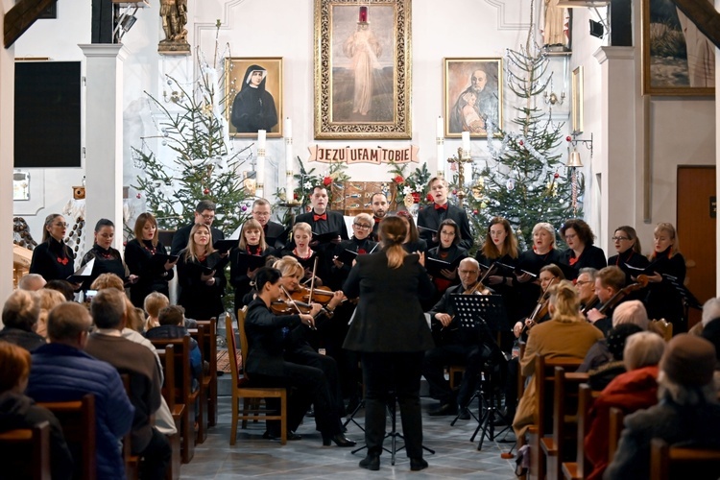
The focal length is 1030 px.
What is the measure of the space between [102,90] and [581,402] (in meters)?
7.42

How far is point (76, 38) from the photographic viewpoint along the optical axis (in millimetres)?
14734

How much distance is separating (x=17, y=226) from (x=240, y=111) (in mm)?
3469

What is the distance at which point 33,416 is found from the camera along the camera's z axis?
3713 mm

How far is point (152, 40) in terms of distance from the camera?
48.6 ft

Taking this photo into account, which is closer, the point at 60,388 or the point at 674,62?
the point at 60,388

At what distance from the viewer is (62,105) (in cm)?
1448

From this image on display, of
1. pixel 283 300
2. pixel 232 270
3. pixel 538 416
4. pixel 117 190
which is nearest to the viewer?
pixel 538 416

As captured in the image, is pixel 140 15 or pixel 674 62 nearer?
pixel 674 62

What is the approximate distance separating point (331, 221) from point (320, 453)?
3325 millimetres

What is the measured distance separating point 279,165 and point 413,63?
2460 millimetres

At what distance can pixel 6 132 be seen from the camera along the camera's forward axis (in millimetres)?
7695

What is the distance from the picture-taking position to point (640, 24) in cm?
1047

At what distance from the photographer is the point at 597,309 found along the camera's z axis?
6.75 m

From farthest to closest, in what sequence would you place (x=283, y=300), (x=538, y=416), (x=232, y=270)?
(x=232, y=270), (x=283, y=300), (x=538, y=416)

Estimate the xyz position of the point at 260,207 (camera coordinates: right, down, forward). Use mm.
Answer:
(-906, -293, 9430)

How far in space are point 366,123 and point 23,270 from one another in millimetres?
5243

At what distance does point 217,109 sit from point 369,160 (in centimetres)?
230

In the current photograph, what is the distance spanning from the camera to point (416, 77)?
1512 cm

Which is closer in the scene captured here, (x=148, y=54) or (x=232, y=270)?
(x=232, y=270)

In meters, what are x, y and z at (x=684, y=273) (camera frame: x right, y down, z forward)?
(2.62, 0.27, 8.35)

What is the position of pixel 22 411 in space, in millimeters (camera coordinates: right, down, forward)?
(-1188, 603, 3641)

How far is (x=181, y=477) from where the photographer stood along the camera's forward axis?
6.44m
